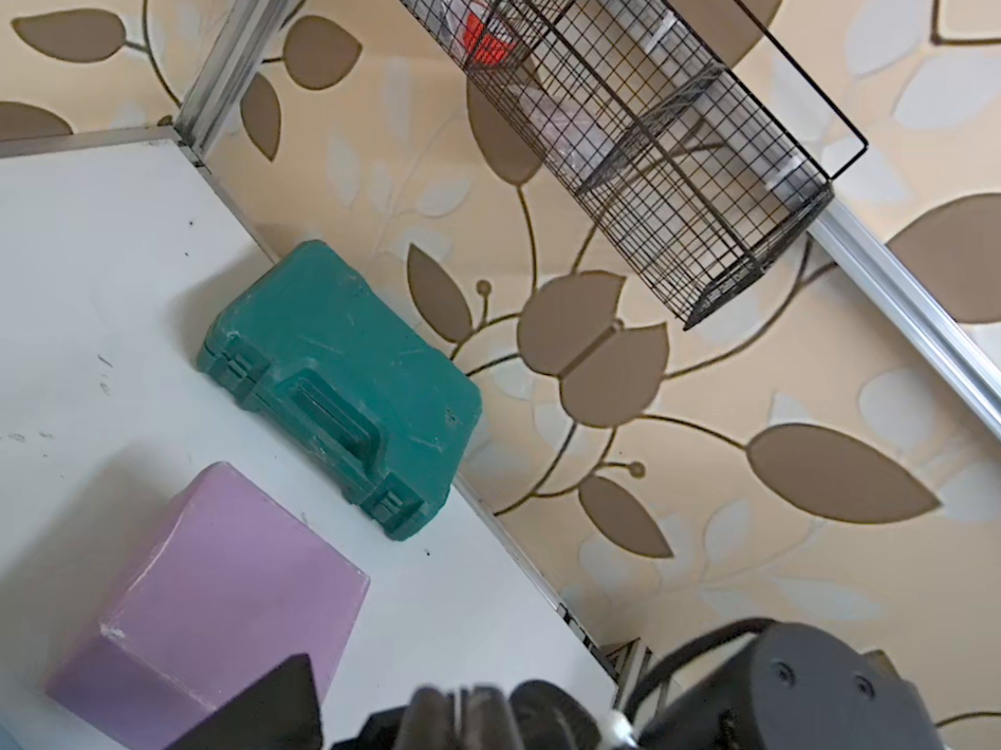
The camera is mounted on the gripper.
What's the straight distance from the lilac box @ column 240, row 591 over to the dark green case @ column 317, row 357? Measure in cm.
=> 22.9 cm
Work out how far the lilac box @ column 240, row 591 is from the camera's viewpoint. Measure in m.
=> 0.424 m
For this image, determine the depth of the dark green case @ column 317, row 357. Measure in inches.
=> 24.3 in
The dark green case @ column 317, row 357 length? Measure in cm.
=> 24.0 cm
